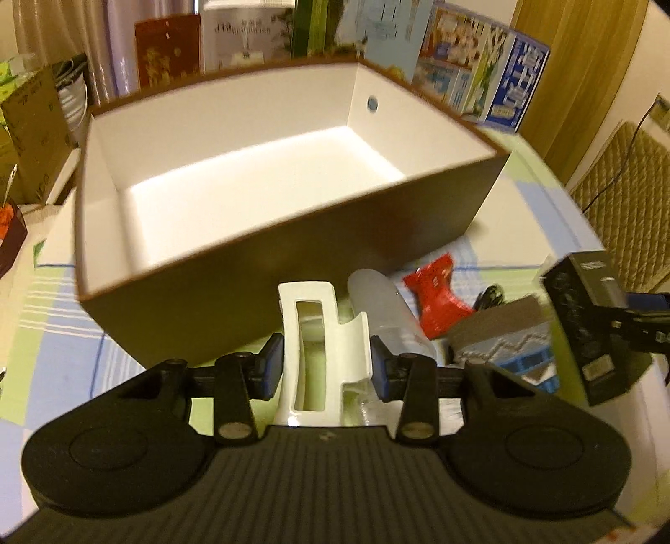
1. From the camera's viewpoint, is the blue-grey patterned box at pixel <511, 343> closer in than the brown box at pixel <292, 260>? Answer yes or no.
no
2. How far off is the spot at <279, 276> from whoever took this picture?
about 18cm
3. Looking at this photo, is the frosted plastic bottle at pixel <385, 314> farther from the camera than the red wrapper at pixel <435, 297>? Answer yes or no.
no
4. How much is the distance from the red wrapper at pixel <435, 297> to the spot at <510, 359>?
about 8cm
